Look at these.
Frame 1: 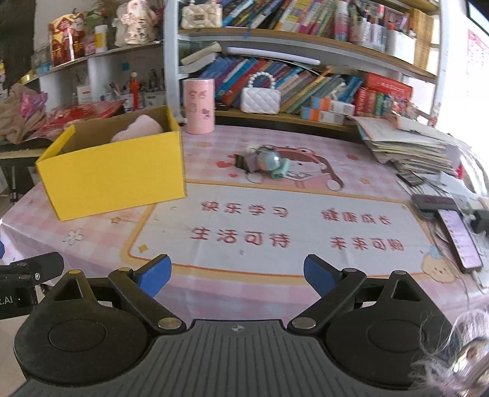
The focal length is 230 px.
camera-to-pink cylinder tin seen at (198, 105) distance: 0.585 metres.
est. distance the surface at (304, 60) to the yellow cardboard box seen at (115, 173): 0.670 metres.
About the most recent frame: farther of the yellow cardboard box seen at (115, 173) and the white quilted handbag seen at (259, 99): The white quilted handbag.
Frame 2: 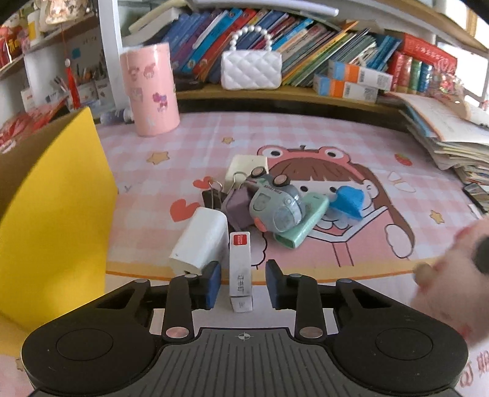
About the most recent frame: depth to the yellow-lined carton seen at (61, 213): 0.120 metres.
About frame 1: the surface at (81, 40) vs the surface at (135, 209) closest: The surface at (135, 209).
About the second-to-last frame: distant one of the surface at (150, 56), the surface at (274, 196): The surface at (150, 56).
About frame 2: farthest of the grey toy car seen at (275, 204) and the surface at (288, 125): The surface at (288, 125).
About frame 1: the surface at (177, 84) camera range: 0.664 metres.
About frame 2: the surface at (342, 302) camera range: 0.077 metres.
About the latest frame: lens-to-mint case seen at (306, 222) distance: 0.194 metres.
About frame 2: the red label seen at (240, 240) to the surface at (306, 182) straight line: 0.138 metres.
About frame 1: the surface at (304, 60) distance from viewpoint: 0.625 metres.
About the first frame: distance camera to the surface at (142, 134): 0.379 metres.
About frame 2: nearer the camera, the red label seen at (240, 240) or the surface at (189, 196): The red label seen at (240, 240).
